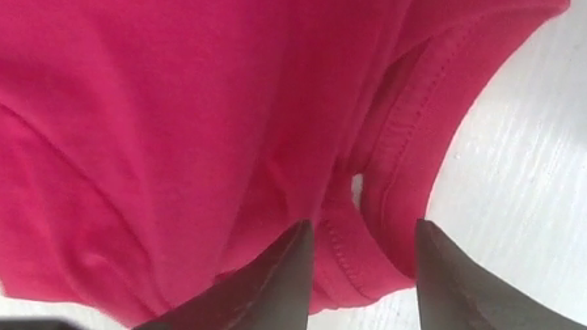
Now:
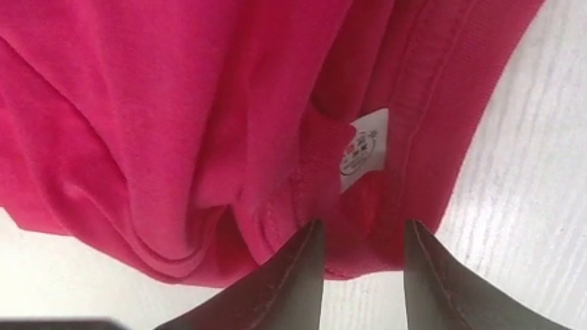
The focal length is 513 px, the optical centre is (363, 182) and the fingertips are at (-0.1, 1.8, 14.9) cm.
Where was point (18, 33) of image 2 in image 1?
[51, 125]
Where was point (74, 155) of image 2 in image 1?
[91, 227]
